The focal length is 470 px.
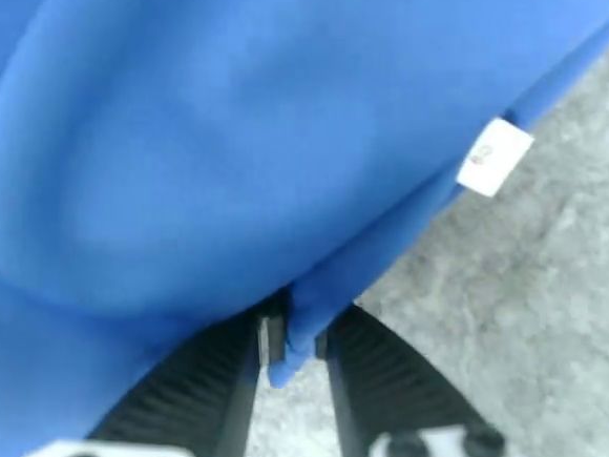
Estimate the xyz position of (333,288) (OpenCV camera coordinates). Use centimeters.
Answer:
(0.7, 1.5, 12.0)

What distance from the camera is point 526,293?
13.0cm

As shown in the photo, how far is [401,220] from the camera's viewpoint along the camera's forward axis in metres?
0.112

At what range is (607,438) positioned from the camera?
15.2 cm

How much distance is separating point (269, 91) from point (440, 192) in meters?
0.045

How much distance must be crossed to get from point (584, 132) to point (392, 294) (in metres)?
0.062

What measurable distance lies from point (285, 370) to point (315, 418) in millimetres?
28

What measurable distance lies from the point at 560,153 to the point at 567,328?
0.171ft

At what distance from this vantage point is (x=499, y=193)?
0.389 ft

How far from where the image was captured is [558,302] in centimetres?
13.1

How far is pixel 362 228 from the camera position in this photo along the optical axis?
115 millimetres

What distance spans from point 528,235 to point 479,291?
0.020m

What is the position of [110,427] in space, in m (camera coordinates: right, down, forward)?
(-0.034, 0.034, 0.083)

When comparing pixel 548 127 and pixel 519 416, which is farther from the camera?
pixel 519 416

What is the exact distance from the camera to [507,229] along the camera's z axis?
123 millimetres

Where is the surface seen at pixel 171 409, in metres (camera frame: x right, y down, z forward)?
(-0.024, 0.033, 0.088)

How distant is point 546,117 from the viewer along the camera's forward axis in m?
0.110

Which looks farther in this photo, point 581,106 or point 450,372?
point 450,372

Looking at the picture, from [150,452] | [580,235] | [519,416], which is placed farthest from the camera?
[519,416]

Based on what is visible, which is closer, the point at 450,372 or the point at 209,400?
the point at 209,400

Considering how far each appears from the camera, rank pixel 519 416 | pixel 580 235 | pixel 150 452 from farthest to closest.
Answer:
pixel 519 416 > pixel 580 235 > pixel 150 452

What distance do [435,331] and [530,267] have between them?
0.103 ft

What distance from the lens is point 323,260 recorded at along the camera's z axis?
0.120 m
